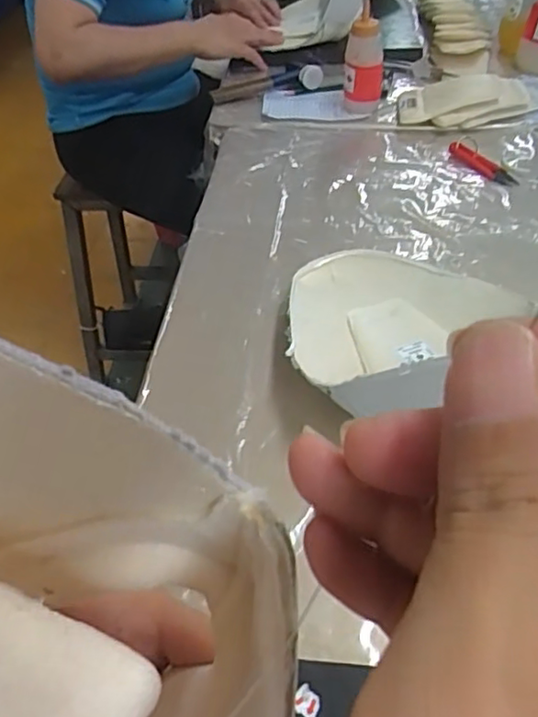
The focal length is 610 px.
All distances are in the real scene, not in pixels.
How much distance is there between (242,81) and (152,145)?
0.693 feet

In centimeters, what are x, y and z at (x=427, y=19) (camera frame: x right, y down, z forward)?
(28.1, -60.2, 106.5)

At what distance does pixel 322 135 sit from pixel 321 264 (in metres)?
0.32

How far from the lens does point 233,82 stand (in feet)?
3.00

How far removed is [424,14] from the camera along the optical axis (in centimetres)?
107.4

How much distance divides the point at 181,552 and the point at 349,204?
22.30 inches

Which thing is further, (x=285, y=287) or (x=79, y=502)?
(x=285, y=287)

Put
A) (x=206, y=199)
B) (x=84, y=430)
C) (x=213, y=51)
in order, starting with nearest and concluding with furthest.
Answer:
(x=84, y=430), (x=206, y=199), (x=213, y=51)

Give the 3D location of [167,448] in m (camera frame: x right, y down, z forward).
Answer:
(-0.022, 0.019, 0.135)

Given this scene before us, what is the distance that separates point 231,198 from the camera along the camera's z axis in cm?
70.5

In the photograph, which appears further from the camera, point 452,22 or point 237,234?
point 452,22

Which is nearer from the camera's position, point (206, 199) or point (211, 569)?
point (211, 569)

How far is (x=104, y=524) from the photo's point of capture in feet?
0.54

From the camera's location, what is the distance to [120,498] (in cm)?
15.4

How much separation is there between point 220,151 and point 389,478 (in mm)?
751

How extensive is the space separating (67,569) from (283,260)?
46.7cm

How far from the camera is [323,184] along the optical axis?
0.71 metres

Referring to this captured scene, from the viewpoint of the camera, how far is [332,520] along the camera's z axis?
12.1cm

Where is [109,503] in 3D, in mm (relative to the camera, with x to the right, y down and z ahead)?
(-40, 36, 156)

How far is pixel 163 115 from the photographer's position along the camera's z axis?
40.07 inches

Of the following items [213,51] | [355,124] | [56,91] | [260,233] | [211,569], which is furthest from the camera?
[56,91]

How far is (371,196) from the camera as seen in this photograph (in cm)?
69.3

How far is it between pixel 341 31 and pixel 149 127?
0.35m
